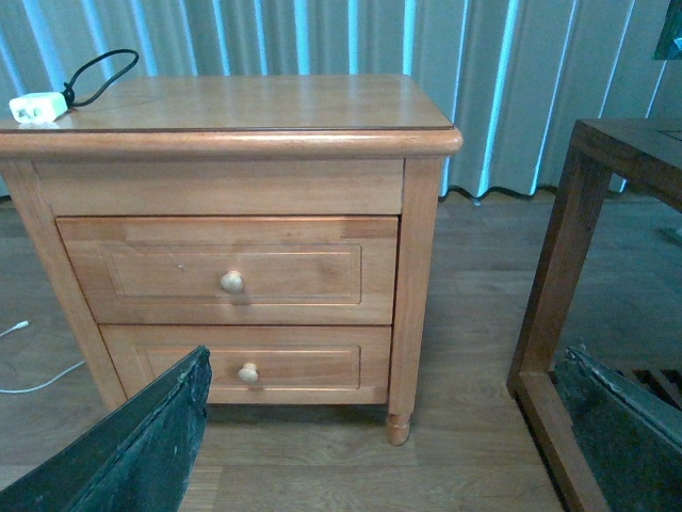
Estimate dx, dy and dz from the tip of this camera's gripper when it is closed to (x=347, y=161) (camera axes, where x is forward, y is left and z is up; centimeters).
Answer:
(31.6, 0.2, 12.0)

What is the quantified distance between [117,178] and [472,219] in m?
1.135

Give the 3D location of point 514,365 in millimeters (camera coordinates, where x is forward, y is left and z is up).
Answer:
(734, -300, -181)

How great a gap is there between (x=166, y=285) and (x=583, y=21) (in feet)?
4.381

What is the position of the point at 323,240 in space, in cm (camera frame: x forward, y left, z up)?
(46.2, 2.0, 2.2)

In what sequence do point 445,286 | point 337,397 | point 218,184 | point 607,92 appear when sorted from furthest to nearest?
1. point 607,92
2. point 445,286
3. point 337,397
4. point 218,184

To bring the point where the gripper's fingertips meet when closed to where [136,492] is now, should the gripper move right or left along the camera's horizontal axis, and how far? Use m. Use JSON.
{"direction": "left", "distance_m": 0.041}

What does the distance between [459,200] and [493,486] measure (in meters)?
1.046

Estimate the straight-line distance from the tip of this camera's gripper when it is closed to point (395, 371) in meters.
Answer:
0.489

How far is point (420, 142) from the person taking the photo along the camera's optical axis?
39.9 cm

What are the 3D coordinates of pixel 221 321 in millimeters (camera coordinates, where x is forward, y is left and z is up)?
(523, 149, -75)

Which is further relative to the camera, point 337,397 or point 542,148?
point 542,148

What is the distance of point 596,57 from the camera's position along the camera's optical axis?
123.0cm

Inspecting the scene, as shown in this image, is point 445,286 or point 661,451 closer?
point 661,451

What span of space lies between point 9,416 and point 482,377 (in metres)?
0.833

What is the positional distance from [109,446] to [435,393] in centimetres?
74.8

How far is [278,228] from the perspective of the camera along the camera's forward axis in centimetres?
45.4

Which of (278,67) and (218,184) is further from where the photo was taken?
(278,67)

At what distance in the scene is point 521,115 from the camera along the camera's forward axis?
1.326 meters

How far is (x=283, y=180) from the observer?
16.83 inches

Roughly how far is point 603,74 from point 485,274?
0.741 m

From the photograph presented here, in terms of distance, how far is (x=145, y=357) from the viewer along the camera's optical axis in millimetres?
559

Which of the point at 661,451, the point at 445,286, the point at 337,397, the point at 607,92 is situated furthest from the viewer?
the point at 607,92

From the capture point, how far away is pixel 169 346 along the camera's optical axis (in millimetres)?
547

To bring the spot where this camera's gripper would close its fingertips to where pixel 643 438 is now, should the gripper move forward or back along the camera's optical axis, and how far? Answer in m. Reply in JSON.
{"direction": "back", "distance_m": 0.025}

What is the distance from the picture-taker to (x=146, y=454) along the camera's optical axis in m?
0.071

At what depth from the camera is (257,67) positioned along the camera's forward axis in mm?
1209
